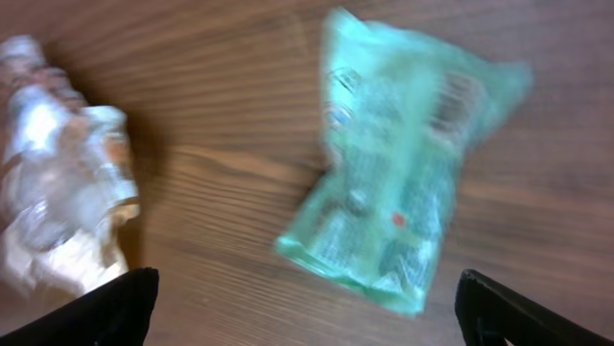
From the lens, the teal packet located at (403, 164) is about 0.155 metres away.
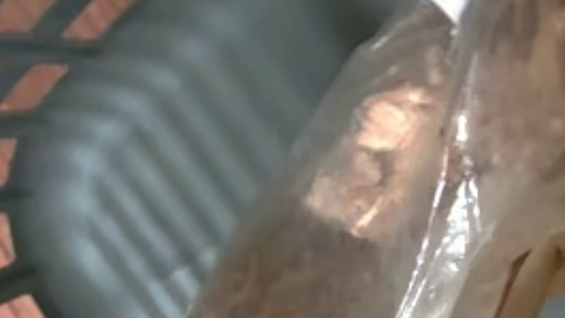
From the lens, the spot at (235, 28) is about 0.187 metres away.
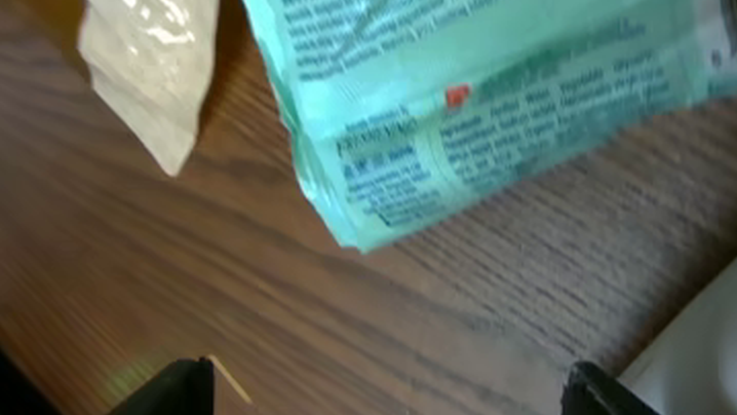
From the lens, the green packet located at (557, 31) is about 0.104 metres away.
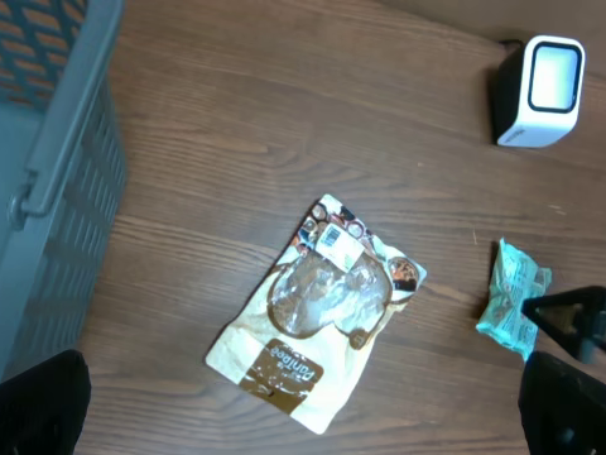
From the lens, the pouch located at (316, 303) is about 0.455 metres away.
